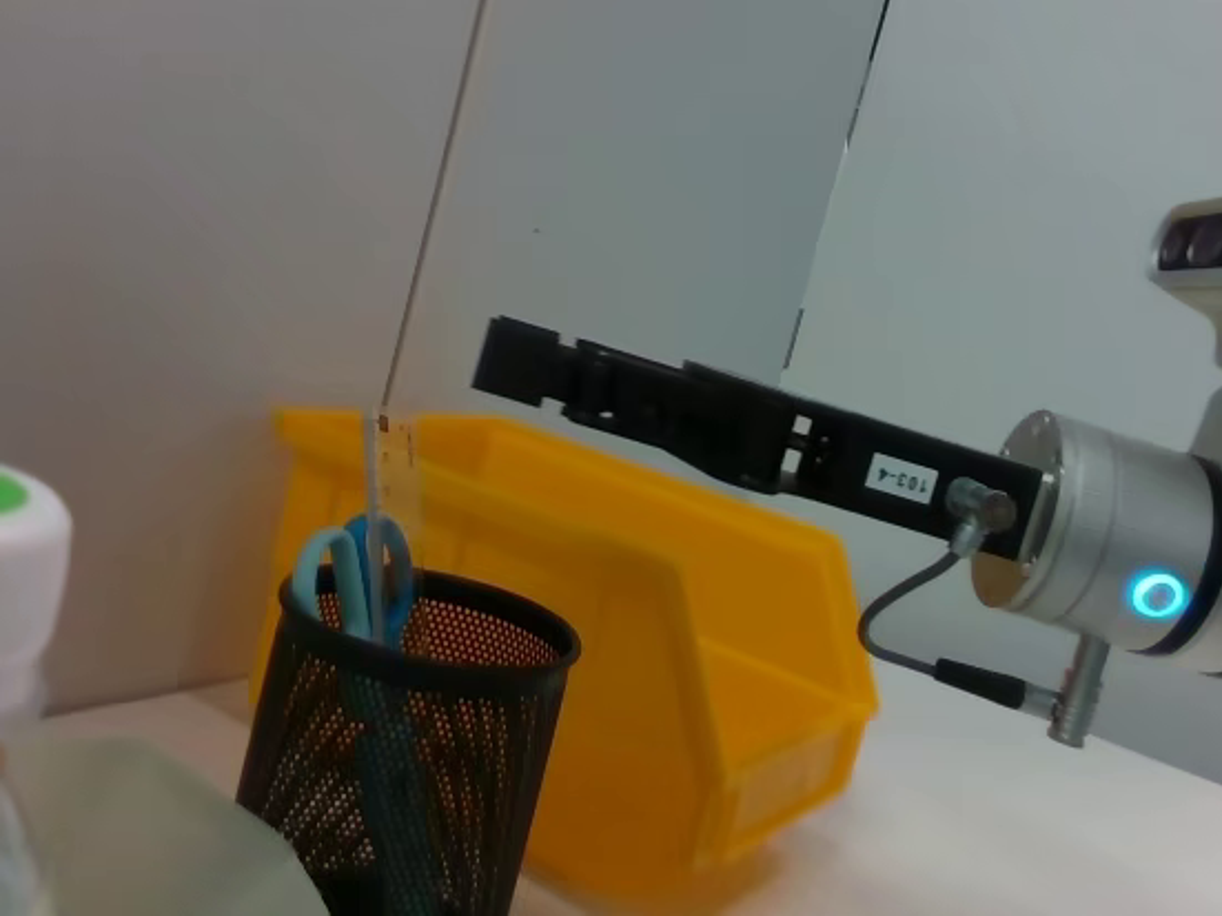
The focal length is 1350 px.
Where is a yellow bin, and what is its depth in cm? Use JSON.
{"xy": [653, 795], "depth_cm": 43.5}
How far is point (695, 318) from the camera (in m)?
0.809
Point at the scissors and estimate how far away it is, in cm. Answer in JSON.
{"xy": [347, 544], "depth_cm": 37.0}
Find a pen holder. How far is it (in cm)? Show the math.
Location: (395, 761)
Endpoints: (256, 717), (542, 777)
Apparent span = √((542 - 256)² + (777 - 717)²) = 292 px
Physical span ≈ 7.5 cm
Distance = focal length · physical span / apparent span = 1350 · 7.5 / 292 = 34.7 cm
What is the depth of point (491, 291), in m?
0.630
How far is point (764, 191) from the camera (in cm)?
83.4
